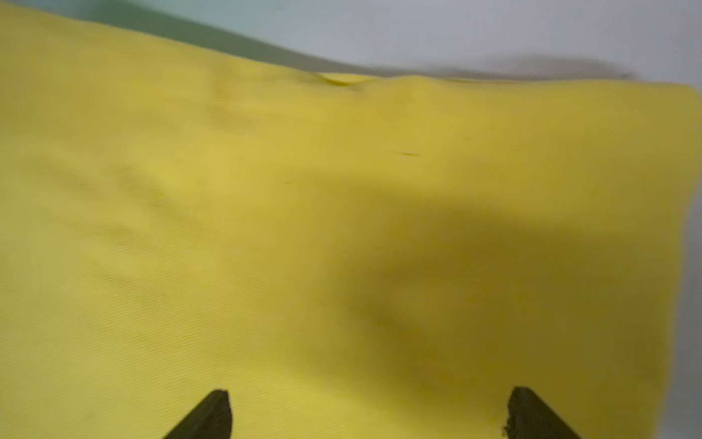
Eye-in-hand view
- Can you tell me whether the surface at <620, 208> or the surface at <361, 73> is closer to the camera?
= surface at <620, 208>
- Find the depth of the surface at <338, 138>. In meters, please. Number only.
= 0.160
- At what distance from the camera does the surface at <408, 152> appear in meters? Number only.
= 0.157
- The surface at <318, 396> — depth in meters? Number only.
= 0.152
